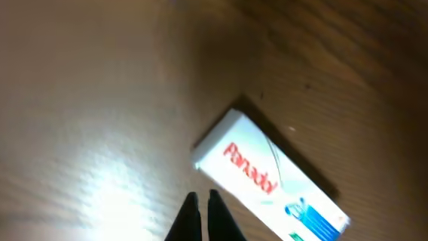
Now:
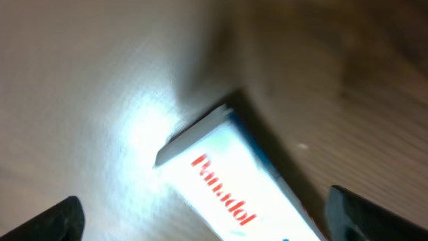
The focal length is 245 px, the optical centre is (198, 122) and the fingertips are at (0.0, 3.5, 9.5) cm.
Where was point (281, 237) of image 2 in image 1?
[298, 197]
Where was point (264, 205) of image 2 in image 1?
[282, 175]
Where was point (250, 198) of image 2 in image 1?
[271, 171]
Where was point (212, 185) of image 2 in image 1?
[241, 166]
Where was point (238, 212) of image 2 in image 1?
[264, 184]
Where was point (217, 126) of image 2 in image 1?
[237, 119]
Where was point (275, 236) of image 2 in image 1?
[294, 197]
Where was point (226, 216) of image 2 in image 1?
[256, 190]
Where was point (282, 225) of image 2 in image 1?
[298, 188]
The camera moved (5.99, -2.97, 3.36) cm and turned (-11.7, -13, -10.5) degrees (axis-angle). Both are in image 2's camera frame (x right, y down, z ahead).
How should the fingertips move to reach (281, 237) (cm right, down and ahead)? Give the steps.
Same point in image 1: (298, 197)
Lens distortion: small
Corrected for the turn = (298, 197) rotated by (11.7, 13, 10.5) degrees = (350, 174)
Disparity in x = 350 - 281 = 69 px
Pixels from centre = 350 - 198 = 152 px
Depth = (focal length * move right - pixels from centre * move ahead) / disparity = (245 * 5.99 - 152 * 3.36) / 69 = (1467.55 - 510.72) / 69 = 956.83 / 69 = 13.9 cm
Right of the camera = (x - centre x) * depth / focal length = (281 - 198) * 13.9 / 245 = 4.7 cm
Down from the camera = (y - centre y) * depth / focal length = (237 - 122) * 13.9 / 245 = 6.5 cm
Offset = (right, down, depth) - fingertips = (4.7, 6.5, 13.9) - (0.0, 3.5, 9.5) = (4.7, 3.0, 4.4) cm
If I closed now, would that point be between the fingertips? no
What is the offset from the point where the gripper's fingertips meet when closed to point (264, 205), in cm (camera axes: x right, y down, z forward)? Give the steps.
Same point in image 1: (282, 175)
Lens distortion: small
Corrected for the turn = (282, 175) rotated by (11.7, 13, 10.5) degrees = (339, 148)
Disparity in x = 339 - 264 = 75 px
Pixels from centre = 339 - 198 = 141 px
Depth = (focal length * move right - pixels from centre * move ahead) / disparity = (245 * 5.99 - 141 * 3.36) / 75 = (1467.55 - 473.76) / 75 = 993.79 / 75 = 13.3 cm
Right of the camera = (x - centre x) * depth / focal length = (264 - 198) * 13.3 / 245 = 3.6 cm
Down from the camera = (y - centre y) * depth / focal length = (205 - 122) * 13.3 / 245 = 4.5 cm
Offset = (right, down, depth) - fingertips = (3.6, 4.5, 13.3) - (0.0, 3.5, 9.5) = (3.6, 1.0, 3.8) cm
If I closed now, would that point be between the fingertips? no
